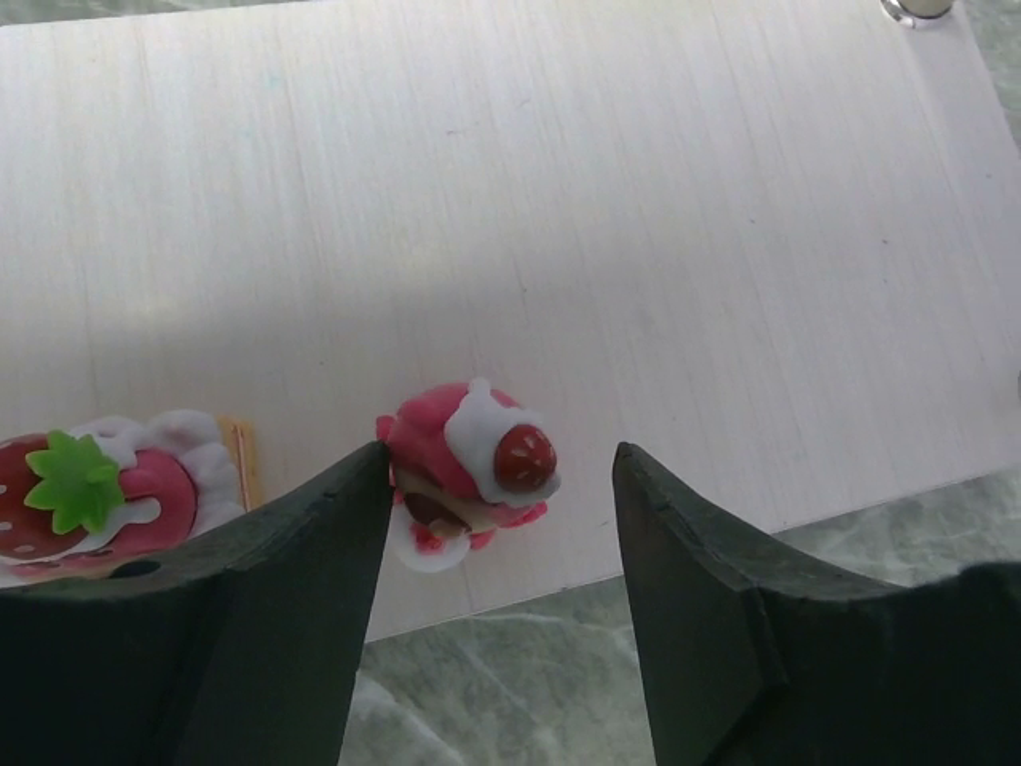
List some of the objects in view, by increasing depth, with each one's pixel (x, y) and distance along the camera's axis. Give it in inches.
1. strawberry cake toy: [91, 498], 4.2 in
2. strawberry cake toy: [469, 463], 5.2 in

